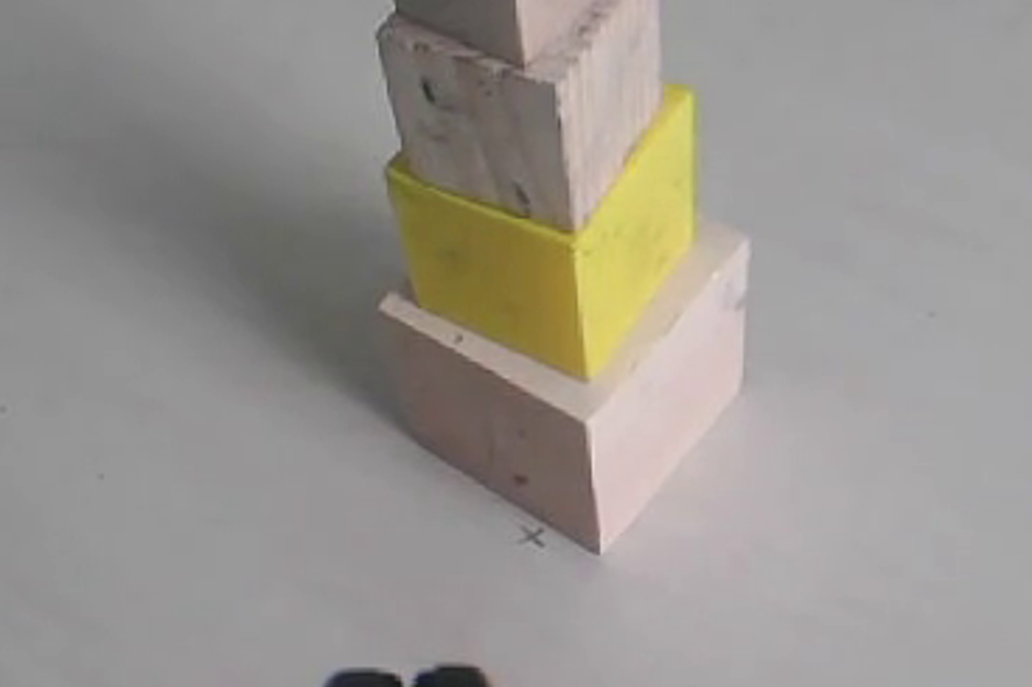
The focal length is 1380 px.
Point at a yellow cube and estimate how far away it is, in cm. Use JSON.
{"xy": [553, 295], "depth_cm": 36.8}
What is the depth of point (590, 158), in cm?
33.7
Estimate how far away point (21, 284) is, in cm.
56.7
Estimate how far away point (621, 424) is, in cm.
40.8
